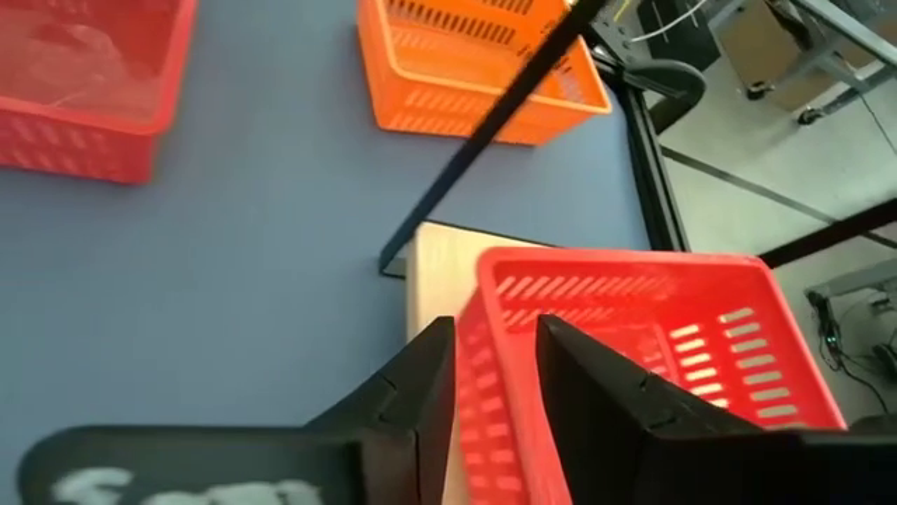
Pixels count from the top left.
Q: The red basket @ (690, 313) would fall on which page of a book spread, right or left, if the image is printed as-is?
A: Right
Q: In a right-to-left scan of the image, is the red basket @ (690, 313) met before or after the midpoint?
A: Before
